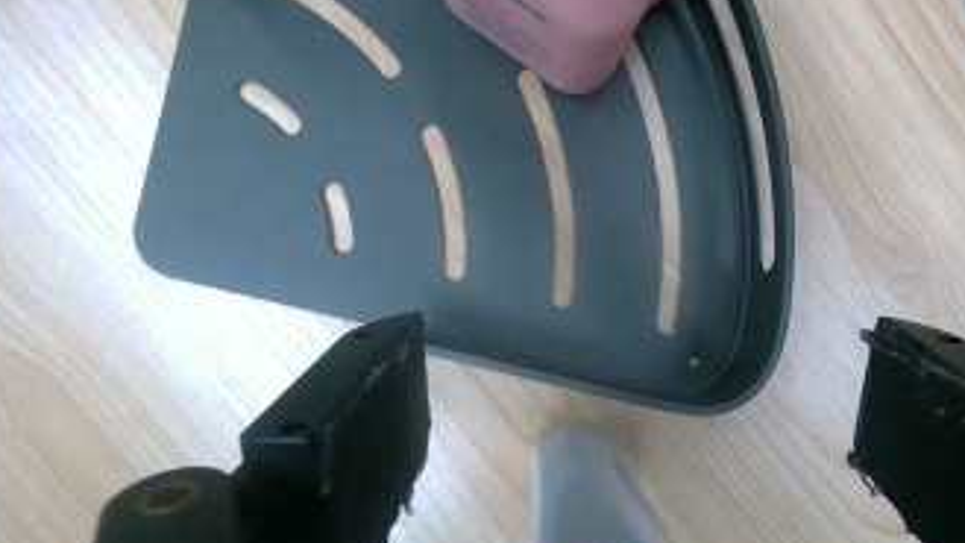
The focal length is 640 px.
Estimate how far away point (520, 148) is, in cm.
23.4
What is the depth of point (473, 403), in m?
0.24
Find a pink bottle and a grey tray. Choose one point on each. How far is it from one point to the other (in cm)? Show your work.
Pink bottle: at (561, 22), depth ~ 16.8 cm
Grey tray: at (233, 233), depth ~ 22.6 cm
Difference in the image plane ~ 12.8 cm
Depth difference = 22.6 - 16.8 = 5.8 cm
Distance = sqrt(difference in the image plane**2 + depth difference**2) = sqrt(12.8**2 + 5.8**2) = 14.1 cm
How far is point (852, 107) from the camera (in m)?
0.24
